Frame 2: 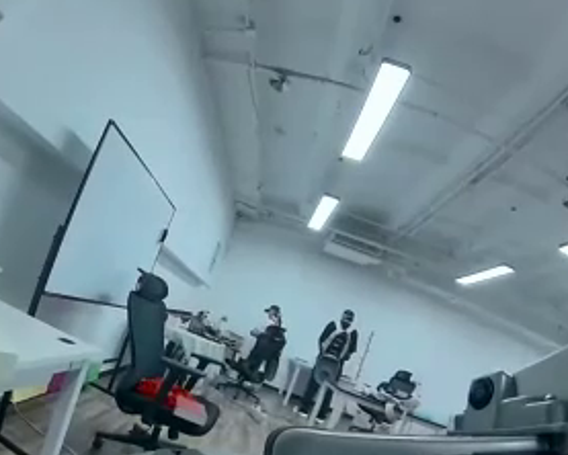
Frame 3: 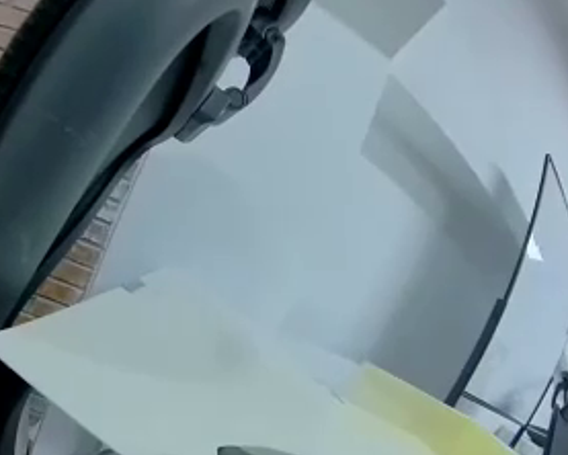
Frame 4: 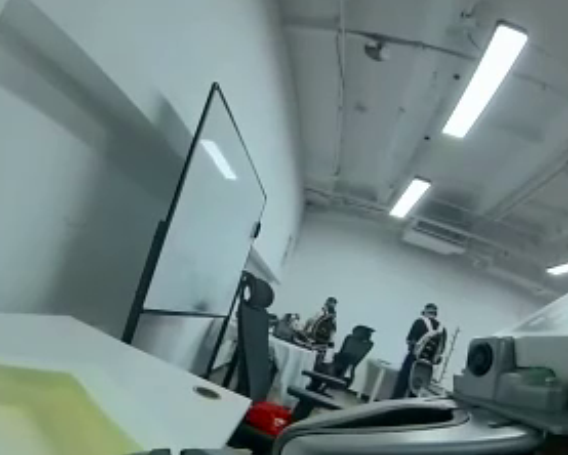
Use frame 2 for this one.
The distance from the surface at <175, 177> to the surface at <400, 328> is 4.65 meters.
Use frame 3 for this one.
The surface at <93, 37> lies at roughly 0.07 meters from the camera.
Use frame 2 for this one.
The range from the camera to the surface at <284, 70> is 2.62 meters.
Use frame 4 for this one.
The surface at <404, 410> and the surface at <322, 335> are 3.20 meters apart.
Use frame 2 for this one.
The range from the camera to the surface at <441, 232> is 4.99 meters.
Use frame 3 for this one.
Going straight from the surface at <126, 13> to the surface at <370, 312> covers 1.12 meters.
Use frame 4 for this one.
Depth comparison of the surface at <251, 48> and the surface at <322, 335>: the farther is the surface at <322, 335>.
